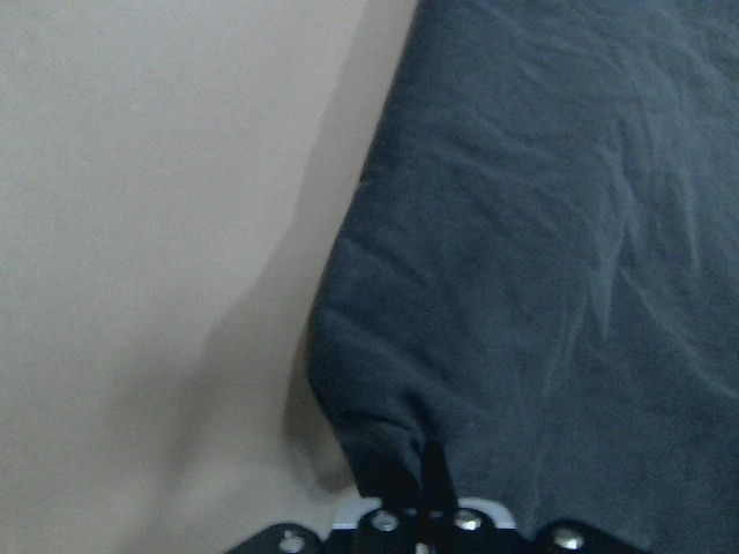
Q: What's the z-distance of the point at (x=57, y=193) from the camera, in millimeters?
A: About 132 mm.
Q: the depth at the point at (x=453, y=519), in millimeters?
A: About 109 mm.
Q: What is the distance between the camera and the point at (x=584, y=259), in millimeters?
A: About 206 mm.
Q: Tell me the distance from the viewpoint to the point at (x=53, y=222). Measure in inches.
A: About 5.2 in.
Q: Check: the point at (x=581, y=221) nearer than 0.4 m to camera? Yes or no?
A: Yes.
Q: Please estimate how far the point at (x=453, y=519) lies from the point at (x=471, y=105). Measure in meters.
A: About 0.146 m.
